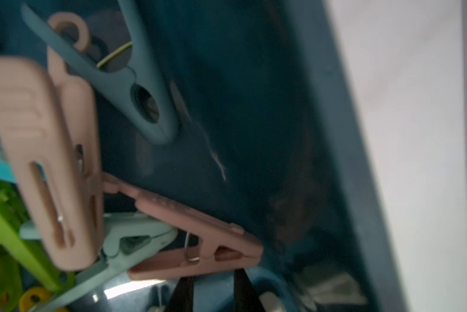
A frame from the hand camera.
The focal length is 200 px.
Input: Is the pink clothespin @ 163,213 left or right of the robot hand?
Output: left
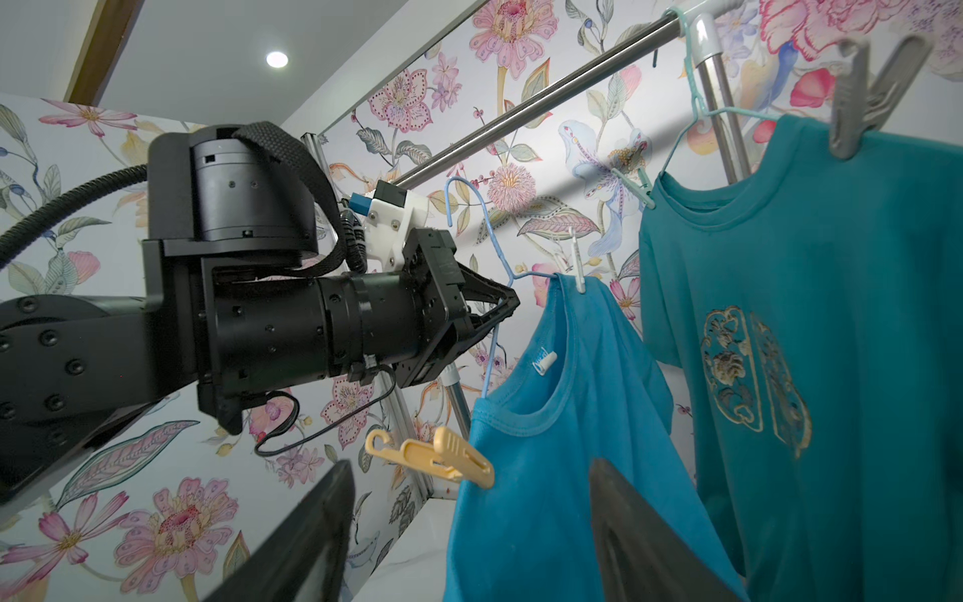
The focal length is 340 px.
Input: Is the small white neck label @ 544,360 left or right of the robot hand?
Output: right
